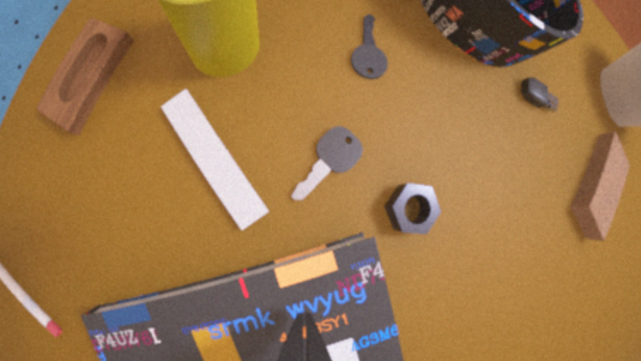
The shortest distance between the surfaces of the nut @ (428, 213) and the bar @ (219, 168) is 0.06 m.
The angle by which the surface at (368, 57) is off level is 0°.
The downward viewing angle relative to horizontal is 81°.
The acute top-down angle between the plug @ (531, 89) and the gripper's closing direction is 16°.
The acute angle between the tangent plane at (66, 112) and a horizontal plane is 1°.
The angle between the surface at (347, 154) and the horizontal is 0°.
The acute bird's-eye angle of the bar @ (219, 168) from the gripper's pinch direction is 56°.
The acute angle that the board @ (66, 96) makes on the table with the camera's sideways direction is 62°.
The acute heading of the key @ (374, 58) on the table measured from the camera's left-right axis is 86°.
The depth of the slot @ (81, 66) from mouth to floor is 0.01 m.
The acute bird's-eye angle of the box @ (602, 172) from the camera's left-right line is 46°.
